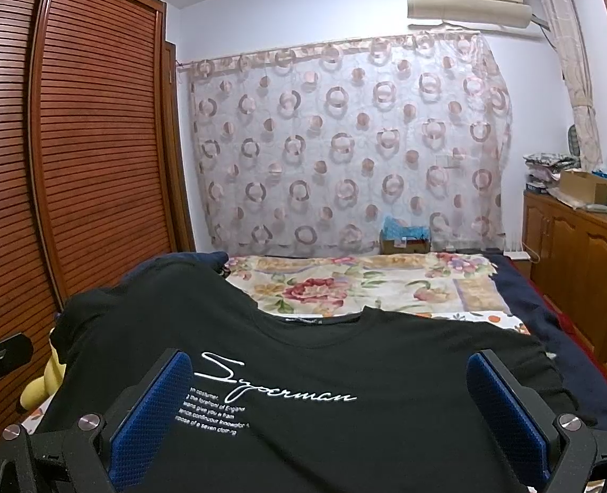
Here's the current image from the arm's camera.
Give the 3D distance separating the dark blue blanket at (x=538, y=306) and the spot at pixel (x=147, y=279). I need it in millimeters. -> 1056 millimeters.
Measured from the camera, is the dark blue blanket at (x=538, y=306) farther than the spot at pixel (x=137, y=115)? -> No.
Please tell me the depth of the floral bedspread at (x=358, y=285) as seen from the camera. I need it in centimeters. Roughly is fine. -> 118 centimeters.
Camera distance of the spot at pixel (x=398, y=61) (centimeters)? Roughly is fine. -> 178 centimeters.
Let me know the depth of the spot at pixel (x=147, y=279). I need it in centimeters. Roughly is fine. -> 46 centimeters.
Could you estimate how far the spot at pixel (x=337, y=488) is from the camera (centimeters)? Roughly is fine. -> 22 centimeters.
